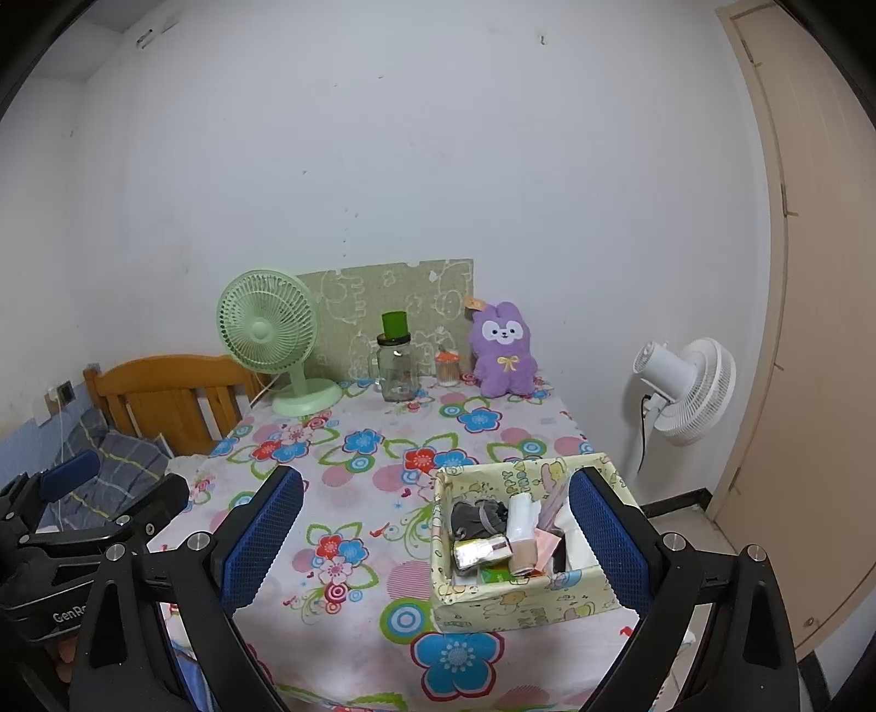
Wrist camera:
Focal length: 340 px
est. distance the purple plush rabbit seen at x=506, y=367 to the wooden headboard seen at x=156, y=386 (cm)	106.8
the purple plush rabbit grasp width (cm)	11.9
